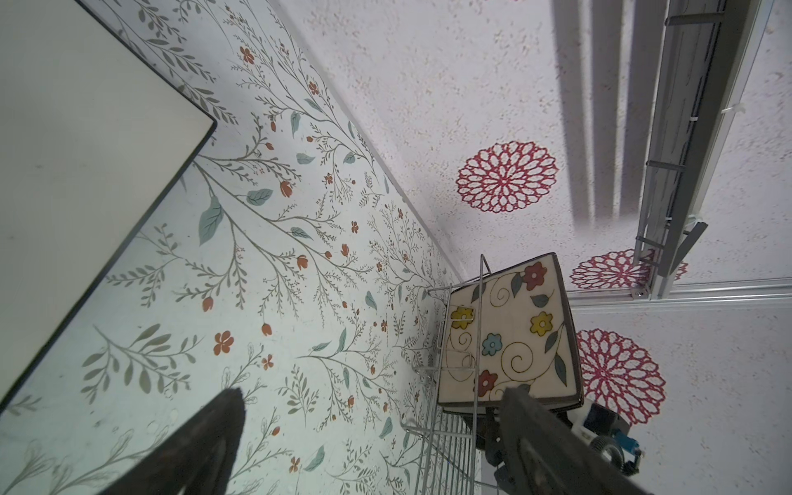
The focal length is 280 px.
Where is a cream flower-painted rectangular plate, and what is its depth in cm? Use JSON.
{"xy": [524, 351], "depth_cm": 38.5}
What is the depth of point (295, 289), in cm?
28.5
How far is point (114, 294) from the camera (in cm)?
17.1
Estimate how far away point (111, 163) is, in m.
0.18
